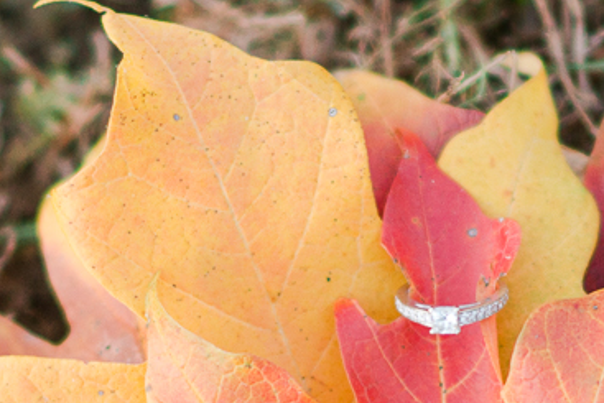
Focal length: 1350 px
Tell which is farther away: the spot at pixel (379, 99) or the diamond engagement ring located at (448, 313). spot at pixel (379, 99)
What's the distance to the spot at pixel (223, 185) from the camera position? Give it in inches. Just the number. 9.7
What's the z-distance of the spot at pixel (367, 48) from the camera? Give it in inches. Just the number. 13.3
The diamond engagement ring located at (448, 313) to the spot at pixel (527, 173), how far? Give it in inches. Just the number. 1.5
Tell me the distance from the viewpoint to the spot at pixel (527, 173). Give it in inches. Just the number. 10.3
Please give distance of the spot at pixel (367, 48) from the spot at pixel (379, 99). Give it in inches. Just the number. 2.7
